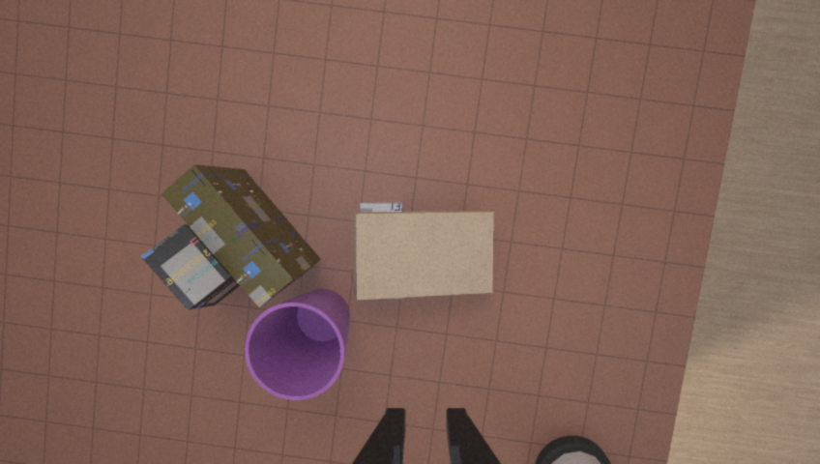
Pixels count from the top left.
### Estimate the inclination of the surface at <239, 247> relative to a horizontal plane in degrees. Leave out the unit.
0

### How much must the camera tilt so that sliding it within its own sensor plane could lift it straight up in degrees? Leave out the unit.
84

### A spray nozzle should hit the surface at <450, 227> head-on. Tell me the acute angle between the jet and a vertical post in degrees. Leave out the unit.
15

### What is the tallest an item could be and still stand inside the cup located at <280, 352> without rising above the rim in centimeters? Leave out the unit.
12

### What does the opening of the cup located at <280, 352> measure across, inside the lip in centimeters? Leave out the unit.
9

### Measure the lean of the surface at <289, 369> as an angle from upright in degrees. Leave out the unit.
6

